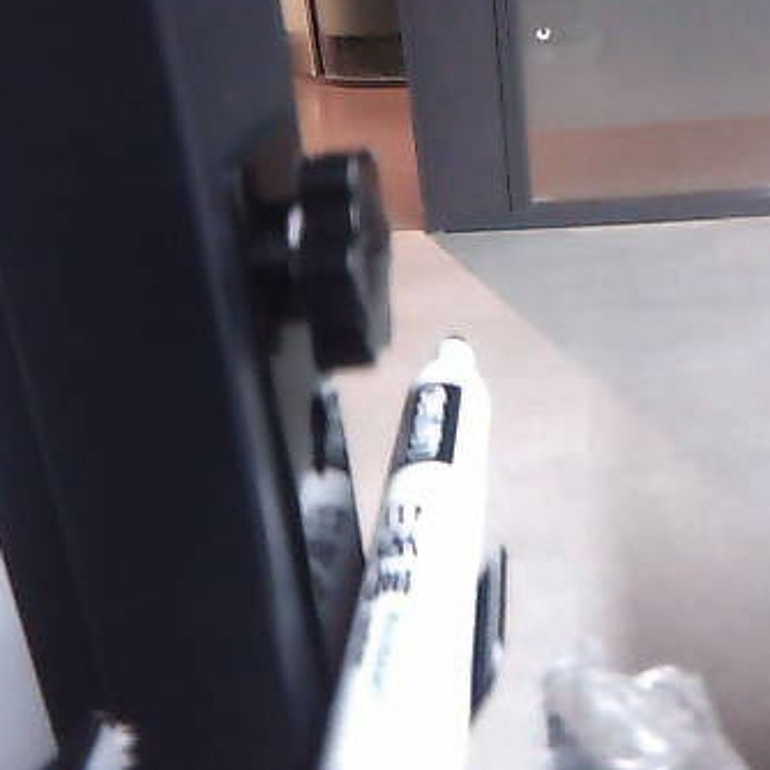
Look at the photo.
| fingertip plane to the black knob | 2.8 cm |
